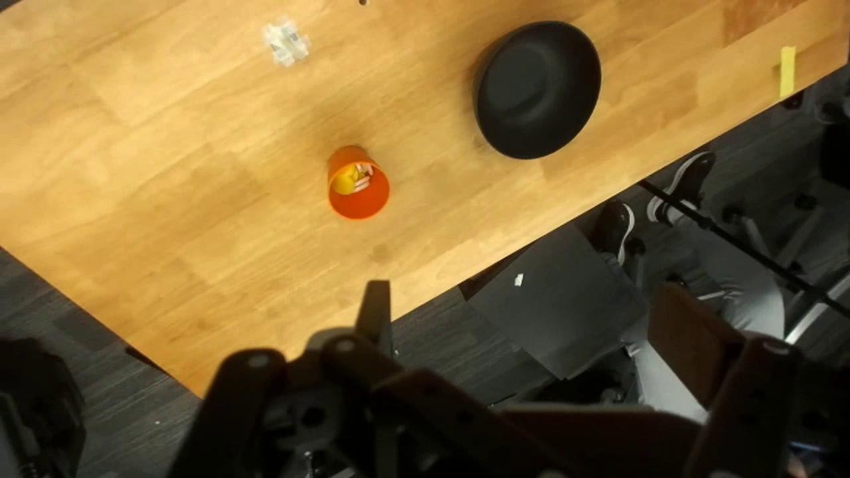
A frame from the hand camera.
the orange cup @ 364,203 span across: 8 cm.
viewer distance to the black bowl @ 538,89: 67 cm.
depth of the orange cup @ 364,203: 62 cm.
d(the orange cup @ 364,203, the black bowl @ 538,89): 29 cm.
